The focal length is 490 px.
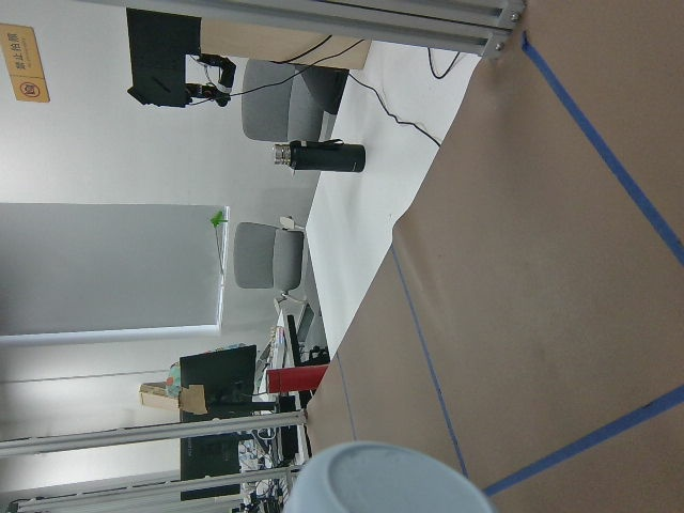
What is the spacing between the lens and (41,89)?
2.470 m

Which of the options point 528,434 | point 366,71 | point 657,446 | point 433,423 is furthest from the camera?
point 366,71

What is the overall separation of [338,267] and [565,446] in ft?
3.416

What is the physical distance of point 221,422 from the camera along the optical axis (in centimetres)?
134.5

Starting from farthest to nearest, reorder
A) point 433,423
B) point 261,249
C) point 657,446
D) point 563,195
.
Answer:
1. point 261,249
2. point 433,423
3. point 563,195
4. point 657,446

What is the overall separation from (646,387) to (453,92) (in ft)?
1.957

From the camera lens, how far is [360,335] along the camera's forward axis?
3.238 ft

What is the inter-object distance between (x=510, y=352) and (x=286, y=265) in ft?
8.487

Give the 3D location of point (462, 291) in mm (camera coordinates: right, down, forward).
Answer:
(151, 46, 626)

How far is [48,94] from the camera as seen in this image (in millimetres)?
2502

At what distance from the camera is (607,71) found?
1.334ft

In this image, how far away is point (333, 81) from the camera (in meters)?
1.437

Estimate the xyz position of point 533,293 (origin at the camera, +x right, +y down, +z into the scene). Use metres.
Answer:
(0.192, 0.039, 0.497)

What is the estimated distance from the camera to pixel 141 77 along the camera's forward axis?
1.153 m

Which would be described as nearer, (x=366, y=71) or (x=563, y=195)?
(x=563, y=195)

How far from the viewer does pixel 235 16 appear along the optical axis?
434 mm

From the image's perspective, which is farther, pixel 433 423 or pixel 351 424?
pixel 351 424

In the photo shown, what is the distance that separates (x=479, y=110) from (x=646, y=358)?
0.331m

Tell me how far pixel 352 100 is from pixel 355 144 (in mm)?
160

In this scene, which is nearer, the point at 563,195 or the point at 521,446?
the point at 563,195

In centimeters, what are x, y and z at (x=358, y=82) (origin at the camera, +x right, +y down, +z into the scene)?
(3.9, -44.4, 127.4)

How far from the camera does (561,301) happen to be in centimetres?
46.2

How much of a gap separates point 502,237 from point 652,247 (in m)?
0.184
